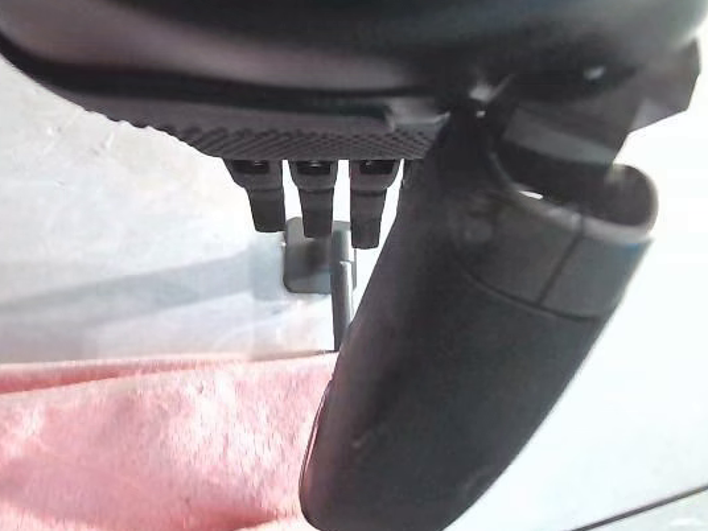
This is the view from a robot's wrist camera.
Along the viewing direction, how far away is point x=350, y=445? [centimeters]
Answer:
7.3
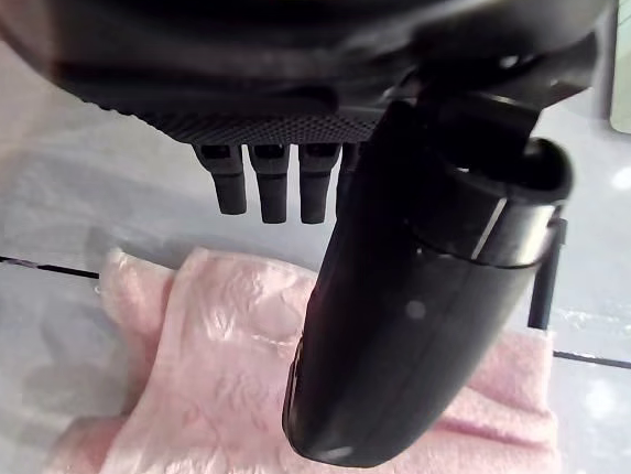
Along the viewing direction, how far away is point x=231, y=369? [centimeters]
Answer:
23.4
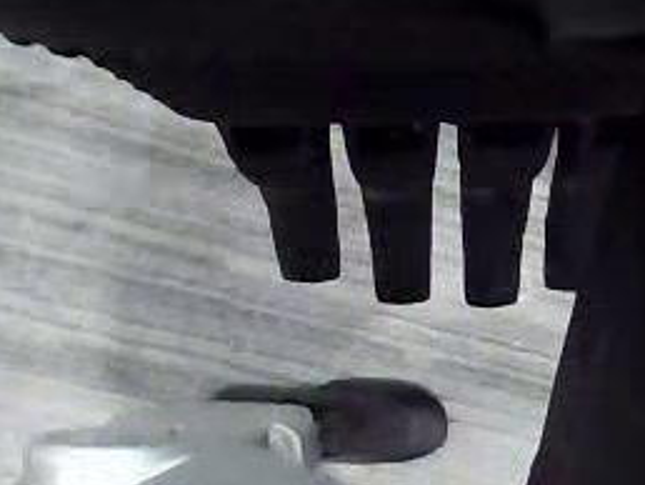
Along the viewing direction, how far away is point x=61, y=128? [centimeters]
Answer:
63.8
